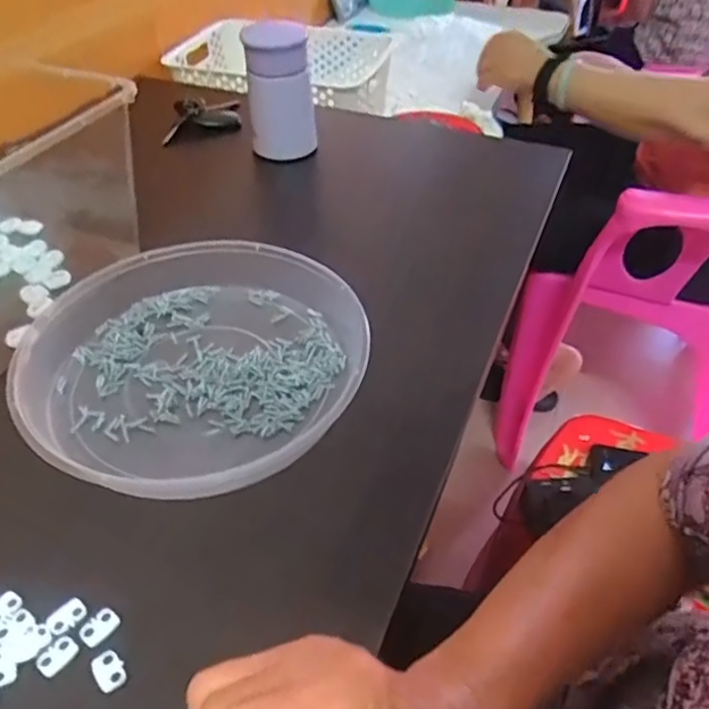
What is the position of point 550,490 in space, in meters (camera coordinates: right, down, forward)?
(0.218, 0.151, 0.703)

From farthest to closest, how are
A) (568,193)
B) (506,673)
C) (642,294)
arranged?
(642,294)
(568,193)
(506,673)

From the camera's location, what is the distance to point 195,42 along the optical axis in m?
1.08

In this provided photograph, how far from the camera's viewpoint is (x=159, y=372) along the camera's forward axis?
0.46 meters

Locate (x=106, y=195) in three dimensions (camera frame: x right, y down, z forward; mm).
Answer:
(-258, -165, 663)

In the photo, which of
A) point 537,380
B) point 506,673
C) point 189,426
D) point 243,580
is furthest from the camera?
point 537,380

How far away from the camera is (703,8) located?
1.57m

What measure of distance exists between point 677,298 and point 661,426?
0.72 m

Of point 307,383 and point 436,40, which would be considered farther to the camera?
point 436,40

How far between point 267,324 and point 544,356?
2.697 ft

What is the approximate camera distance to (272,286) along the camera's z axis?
524 millimetres

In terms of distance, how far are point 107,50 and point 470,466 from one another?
0.96 m

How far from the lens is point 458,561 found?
1.16 meters

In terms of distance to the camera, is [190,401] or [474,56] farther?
[474,56]

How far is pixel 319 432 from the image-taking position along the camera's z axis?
403 millimetres

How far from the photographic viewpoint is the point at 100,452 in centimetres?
41.4

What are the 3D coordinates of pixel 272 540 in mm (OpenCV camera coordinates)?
(-74, 166, 567)

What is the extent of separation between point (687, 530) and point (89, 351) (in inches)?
16.23

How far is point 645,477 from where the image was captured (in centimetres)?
35.0

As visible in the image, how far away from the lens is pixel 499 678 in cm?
26.8

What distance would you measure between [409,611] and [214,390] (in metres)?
0.27

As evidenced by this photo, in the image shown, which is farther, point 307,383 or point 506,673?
point 307,383

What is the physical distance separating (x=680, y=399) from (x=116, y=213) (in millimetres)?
1453
